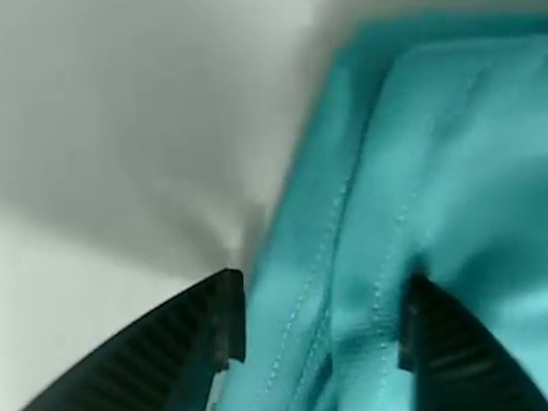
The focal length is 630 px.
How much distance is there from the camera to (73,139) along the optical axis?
10.5cm

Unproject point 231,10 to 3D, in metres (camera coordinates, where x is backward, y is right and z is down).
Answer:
(-0.092, -0.006, -0.029)

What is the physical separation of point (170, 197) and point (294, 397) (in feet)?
0.183

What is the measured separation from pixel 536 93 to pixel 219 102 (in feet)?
0.171

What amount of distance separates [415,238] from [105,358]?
5.9 cm

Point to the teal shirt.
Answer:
(544, 177)

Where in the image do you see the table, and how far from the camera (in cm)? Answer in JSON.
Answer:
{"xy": [31, 36], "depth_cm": 9.6}

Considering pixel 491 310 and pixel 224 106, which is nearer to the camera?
pixel 224 106

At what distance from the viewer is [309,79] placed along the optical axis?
0.319ft

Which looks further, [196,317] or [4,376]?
[4,376]

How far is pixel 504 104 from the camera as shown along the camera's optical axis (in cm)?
10.5

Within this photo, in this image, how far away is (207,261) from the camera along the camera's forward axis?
11.7cm

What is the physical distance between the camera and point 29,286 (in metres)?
0.125

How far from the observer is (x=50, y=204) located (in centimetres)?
11.3

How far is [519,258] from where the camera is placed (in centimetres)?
11.8

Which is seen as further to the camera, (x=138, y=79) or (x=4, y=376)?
(x=4, y=376)

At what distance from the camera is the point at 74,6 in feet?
0.305

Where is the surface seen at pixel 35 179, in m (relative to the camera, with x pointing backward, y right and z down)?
(-0.111, -0.042, -0.005)
